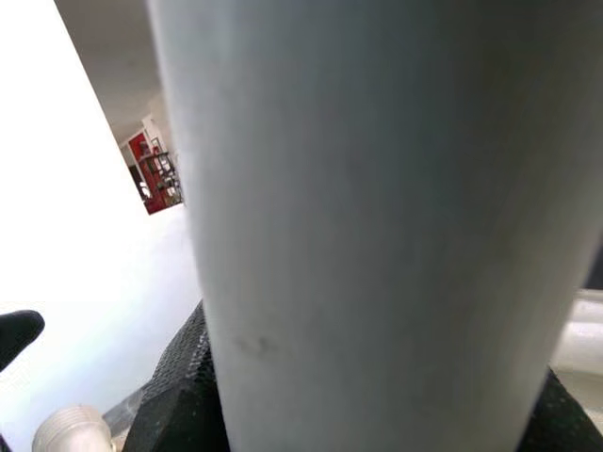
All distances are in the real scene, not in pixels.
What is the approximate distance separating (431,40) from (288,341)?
0.04 m

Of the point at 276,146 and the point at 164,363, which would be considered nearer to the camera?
the point at 276,146

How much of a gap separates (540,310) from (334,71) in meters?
0.05

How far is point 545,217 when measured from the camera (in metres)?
0.05

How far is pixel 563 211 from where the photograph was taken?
0.05m

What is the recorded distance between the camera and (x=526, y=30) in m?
0.04

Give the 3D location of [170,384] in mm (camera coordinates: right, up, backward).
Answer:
(-21, -27, -63)

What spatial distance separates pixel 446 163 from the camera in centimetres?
4.0

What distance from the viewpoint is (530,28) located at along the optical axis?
0.04 m

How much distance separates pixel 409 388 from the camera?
52 millimetres

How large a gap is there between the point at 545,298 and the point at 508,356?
1.1 centimetres

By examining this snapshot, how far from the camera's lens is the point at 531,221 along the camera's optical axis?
4.5 centimetres

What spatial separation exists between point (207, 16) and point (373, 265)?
0.109 feet

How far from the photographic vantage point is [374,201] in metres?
0.04

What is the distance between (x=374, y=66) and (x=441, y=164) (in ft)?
0.04

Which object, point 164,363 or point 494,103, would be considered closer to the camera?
point 494,103

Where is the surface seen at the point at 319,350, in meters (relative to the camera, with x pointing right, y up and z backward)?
(0.003, -0.017, -0.051)

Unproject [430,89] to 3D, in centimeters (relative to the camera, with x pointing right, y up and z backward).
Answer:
(1.3, 1.3, -3.7)

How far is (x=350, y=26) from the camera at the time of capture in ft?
0.12

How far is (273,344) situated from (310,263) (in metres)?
0.01

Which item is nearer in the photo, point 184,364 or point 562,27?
point 562,27
